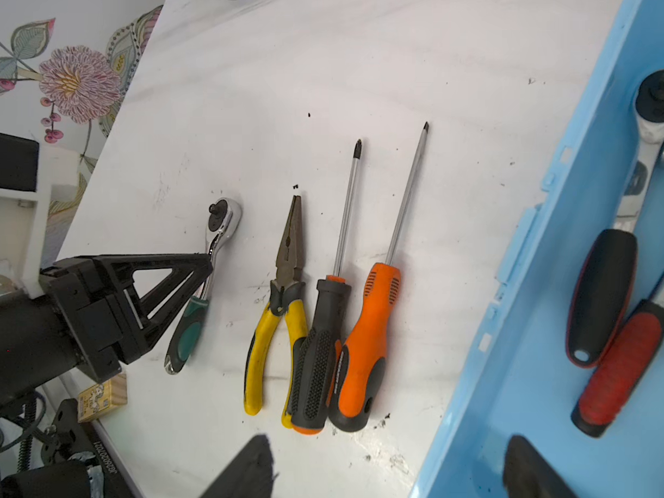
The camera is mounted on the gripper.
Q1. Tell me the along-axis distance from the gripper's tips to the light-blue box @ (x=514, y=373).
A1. 3.7 in

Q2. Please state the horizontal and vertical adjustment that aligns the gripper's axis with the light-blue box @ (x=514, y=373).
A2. 3.0 in right, 2.5 in down

